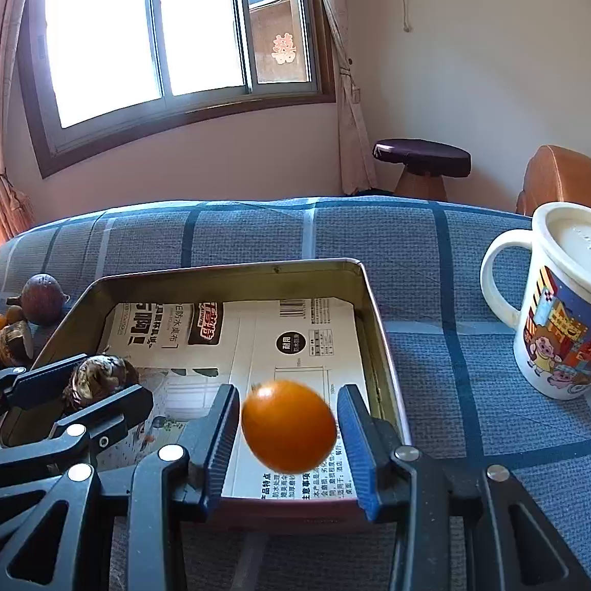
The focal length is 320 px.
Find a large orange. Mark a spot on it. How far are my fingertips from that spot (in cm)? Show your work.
Where the fingertips would meet: at (288, 398), depth ≈ 12.9 cm
Large orange: at (289, 427), depth ≈ 10.8 cm
Forward = object depth - fingertip depth = 10.8 - 12.9 = -2.1 cm
Right of the fingertips ≈ 0.0 cm
Down from the fingertips ≈ 0.5 cm
Straight-line distance = √(forward² + right² + down²) = √((-2.1)² + 0.0² + 0.5²) = 2.2 cm
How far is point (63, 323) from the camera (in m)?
0.173
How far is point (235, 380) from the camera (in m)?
0.186
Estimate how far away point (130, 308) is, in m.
0.231
